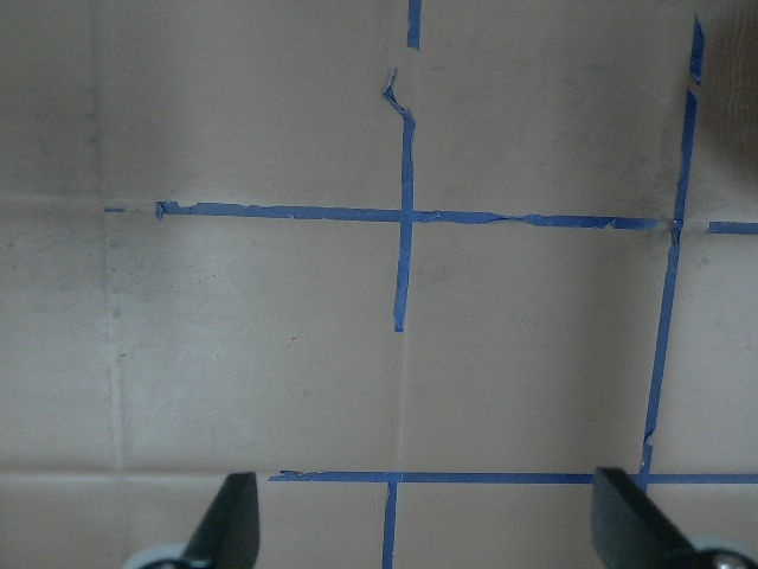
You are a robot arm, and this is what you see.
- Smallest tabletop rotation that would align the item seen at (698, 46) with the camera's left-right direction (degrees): 88
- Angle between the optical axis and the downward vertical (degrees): 11
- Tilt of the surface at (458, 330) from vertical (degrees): 90
